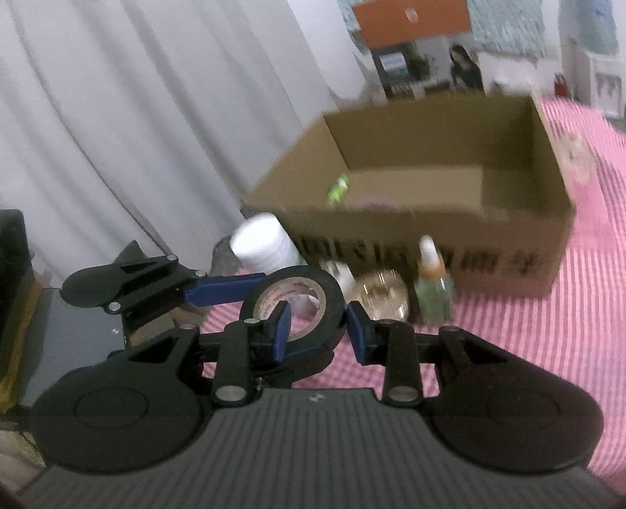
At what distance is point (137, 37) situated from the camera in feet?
2.614

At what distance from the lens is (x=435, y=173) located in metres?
0.395

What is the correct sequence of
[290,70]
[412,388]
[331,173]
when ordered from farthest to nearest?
[290,70]
[331,173]
[412,388]

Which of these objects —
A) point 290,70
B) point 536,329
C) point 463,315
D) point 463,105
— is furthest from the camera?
point 290,70

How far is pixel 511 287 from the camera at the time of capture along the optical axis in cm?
21.2

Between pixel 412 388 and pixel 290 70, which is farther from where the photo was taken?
pixel 290 70

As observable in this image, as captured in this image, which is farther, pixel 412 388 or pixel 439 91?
pixel 439 91

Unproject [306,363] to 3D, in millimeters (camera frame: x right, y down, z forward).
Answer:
(-6, 57, 129)

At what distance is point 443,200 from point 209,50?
4.219 feet

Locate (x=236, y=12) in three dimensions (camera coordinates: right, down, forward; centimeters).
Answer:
(-43.1, -119.1, 112.1)

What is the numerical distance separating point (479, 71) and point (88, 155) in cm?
153.5

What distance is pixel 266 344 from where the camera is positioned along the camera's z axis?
9.5 centimetres

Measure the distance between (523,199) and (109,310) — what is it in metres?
0.417

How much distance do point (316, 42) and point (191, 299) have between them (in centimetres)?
153.0

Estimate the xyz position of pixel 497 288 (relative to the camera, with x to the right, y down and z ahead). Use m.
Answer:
(0.159, 0.041, 0.223)

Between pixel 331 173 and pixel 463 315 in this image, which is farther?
pixel 331 173

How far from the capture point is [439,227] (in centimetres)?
19.9

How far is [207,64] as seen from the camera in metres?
1.084

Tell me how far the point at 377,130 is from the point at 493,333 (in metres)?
0.311

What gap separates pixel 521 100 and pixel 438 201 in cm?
17.7

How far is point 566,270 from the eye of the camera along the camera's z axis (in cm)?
21.3

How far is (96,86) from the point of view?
74.0 cm

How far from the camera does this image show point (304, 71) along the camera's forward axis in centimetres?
134.2
